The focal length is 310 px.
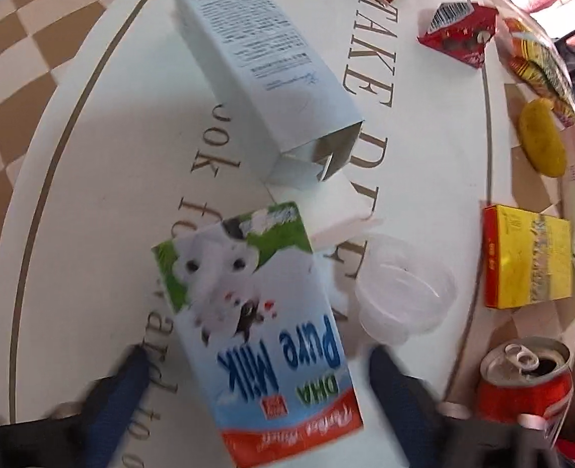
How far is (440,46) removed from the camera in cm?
16.1

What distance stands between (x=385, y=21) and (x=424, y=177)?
0.352ft

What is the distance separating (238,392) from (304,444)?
0.031m

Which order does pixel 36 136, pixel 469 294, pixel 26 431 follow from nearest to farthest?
pixel 26 431 < pixel 36 136 < pixel 469 294

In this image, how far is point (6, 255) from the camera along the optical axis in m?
0.104

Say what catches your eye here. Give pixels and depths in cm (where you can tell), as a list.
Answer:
- white box (260, 66): 10.0 cm
- table (53, 233): 11.2 cm
- clear plastic cup (406, 287)
- yellow peel (543, 136)
- red wrapper (456, 31): 14.6 cm
- yellow box (527, 263)

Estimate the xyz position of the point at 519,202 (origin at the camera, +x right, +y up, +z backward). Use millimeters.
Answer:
(155, 24, -163)

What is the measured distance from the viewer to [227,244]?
0.301 ft

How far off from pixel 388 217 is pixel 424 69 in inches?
4.01

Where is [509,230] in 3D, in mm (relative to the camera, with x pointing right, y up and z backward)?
(125, 5, -141)

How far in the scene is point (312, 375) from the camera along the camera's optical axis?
9.1 cm

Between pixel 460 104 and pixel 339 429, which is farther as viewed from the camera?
pixel 460 104

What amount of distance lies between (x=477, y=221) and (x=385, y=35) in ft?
0.401

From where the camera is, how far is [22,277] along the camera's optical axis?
0.346ft

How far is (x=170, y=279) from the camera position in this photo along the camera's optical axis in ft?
0.288

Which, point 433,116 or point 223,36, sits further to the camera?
point 433,116

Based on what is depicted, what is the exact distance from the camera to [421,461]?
67 millimetres

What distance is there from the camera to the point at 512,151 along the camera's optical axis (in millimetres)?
167
